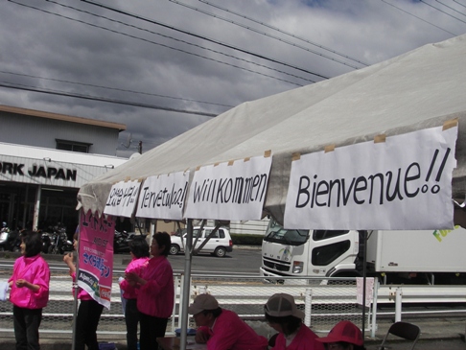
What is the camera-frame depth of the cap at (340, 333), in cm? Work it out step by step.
Opposite edges: (316, 339), (363, 339)
Physical size across the view ≈ 25.8 cm
Size in the image = 363 - 316 = 47 px
Focal length ≈ 510 px
Distance from the camera = focal length · physical size / size in the image = 510 · 25.8 / 47 = 280.0 cm
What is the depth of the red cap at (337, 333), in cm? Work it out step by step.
Opposite edges: (316, 339), (363, 343)
Physical size across the view ≈ 25.8 cm
Size in the image = √((363 - 316)² + (343 - 339)²) = 47 px
Distance from the camera = focal length · physical size / size in the image = 510 · 25.8 / 47 = 280.0 cm
